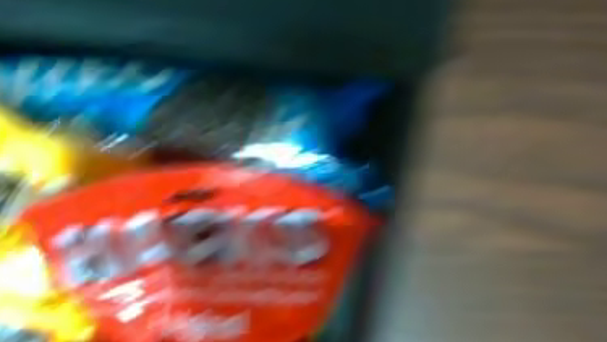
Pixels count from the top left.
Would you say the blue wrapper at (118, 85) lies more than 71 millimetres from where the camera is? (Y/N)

Y

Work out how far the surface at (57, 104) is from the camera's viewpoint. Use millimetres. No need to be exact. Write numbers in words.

one hundred sixty-seven millimetres

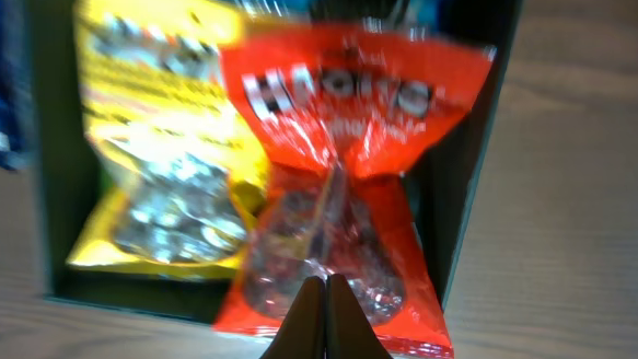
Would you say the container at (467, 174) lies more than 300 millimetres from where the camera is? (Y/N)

N

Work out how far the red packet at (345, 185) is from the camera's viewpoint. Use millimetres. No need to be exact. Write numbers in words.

one hundred fifty-nine millimetres

